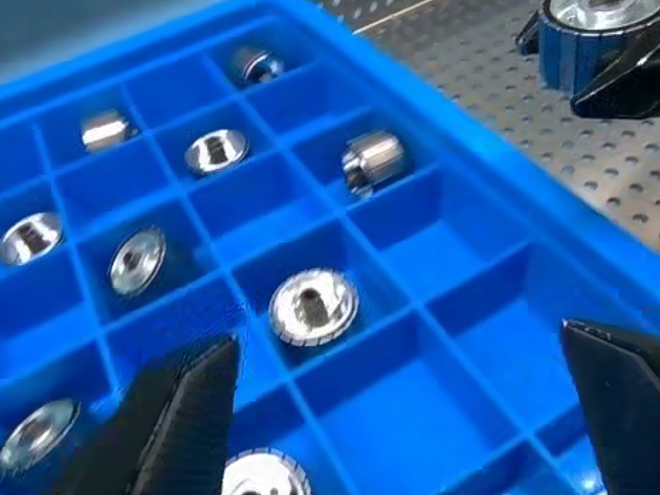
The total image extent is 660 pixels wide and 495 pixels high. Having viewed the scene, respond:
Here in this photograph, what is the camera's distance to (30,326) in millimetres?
242

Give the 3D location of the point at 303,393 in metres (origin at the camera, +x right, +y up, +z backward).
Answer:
(-0.009, -0.051, -0.194)

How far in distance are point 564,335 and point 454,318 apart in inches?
4.23

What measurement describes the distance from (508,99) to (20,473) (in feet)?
1.212

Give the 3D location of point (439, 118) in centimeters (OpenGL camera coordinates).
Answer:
(4.4, 5.1, -22.3)

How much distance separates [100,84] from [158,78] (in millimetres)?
29

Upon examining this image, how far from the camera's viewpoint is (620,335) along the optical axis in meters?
0.085

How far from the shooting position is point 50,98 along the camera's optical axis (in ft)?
0.940

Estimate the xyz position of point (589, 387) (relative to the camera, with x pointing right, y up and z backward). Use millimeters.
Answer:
(43, -23, -90)

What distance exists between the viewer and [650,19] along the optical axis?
14.8 centimetres

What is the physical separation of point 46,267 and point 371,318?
134mm

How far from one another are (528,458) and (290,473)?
7.2 centimetres

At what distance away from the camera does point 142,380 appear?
8.1cm

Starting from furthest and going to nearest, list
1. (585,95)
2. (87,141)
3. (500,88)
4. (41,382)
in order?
(500,88) > (87,141) > (41,382) > (585,95)

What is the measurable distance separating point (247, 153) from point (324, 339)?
114mm

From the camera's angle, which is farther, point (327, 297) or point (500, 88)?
point (500, 88)

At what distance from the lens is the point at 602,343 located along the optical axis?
8.8 cm

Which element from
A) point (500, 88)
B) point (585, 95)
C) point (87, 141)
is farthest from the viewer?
point (500, 88)

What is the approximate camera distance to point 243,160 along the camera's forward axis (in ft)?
0.884

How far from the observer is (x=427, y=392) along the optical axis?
0.684 ft

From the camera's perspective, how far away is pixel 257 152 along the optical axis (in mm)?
280

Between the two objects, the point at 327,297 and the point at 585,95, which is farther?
the point at 327,297

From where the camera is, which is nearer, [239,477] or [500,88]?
[239,477]
